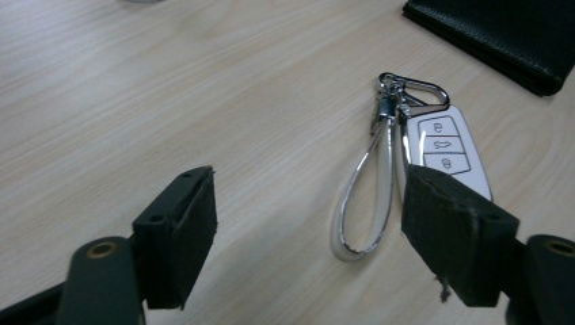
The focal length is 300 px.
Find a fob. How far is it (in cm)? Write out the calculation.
Location: (435, 145)
Endpoints: (398, 165), (476, 152)
Size in pixels = √((476 − 398)² + (165 − 152)²) = 79 px
Physical size ≈ 3.8 cm
Depth = focal length × physical size / size in pixels = 300 × 3.8 / 79 = 14.4 cm
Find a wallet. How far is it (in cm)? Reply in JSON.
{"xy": [516, 33], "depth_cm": 20.4}
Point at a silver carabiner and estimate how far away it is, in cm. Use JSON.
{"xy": [398, 104], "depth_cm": 16.0}
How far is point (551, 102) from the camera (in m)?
0.190
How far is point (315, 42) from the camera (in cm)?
19.7
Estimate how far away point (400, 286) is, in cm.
12.9
